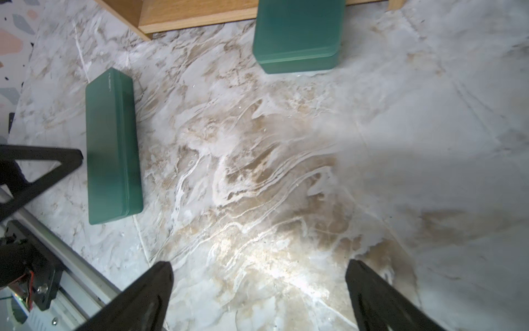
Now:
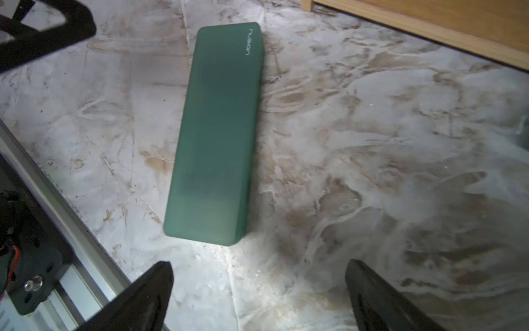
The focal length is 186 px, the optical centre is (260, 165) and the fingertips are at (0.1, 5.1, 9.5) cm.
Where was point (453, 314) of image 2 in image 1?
[258, 204]
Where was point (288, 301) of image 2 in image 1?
[171, 239]
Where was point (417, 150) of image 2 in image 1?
[222, 104]
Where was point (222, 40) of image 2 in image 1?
[97, 88]
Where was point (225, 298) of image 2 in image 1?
[140, 253]
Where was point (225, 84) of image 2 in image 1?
[104, 116]
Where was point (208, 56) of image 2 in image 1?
[92, 103]
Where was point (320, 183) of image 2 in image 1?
[175, 154]
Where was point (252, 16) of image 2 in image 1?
[122, 61]
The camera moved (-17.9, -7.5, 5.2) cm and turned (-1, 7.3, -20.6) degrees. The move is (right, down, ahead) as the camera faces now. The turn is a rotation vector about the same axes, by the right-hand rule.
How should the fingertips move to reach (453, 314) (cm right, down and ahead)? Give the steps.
In image 1: (258, 204)
Lens distortion: small
Corrected for the turn = (258, 204) rotated by (1, -7.3, 20.6) degrees = (221, 194)
Disparity in x = 221 − 453 = -232 px
Pixels from centre = 221 − 260 = -39 px
Depth = (focal length × move right − pixels from centre × move ahead) ÷ disparity = (186 × (-17.9) − (-39) × 5.2) ÷ (-232) = (-3329.4 − (-202.8)) ÷ (-232) = -3126.6 ÷ (-232) = 13.5 cm
Right of the camera ≈ 14.1 cm
Down from the camera ≈ 10.1 cm
Offset = (right, down, depth) − fingertips = (14.1, 10.1, 13.5) − (0.1, 5.1, 9.5) = (14.0, 5.0, 4.0) cm
Would the fingertips close on that exact spot? no
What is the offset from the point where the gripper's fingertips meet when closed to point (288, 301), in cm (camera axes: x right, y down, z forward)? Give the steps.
In image 1: (171, 239)
Lens distortion: small
Corrected for the turn = (171, 239) rotated by (1, -7.3, 20.6) degrees = (119, 198)
Disparity in x = 119 − 288 = -169 px
Pixels from centre = 119 − 260 = -141 px
Depth = (focal length × move right − pixels from centre × move ahead) ÷ disparity = (186 × (-17.9) − (-141) × 5.2) ÷ (-169) = (-3329.4 − (-733.2)) ÷ (-169) = -2596.2 ÷ (-169) = 15.4 cm
Right of the camera ≈ 2.3 cm
Down from the camera ≈ 10.6 cm
Offset = (right, down, depth) − fingertips = (2.3, 10.6, 15.4) − (0.1, 5.1, 9.5) = (2.2, 5.5, 5.9) cm
Would the fingertips close on that exact spot? no
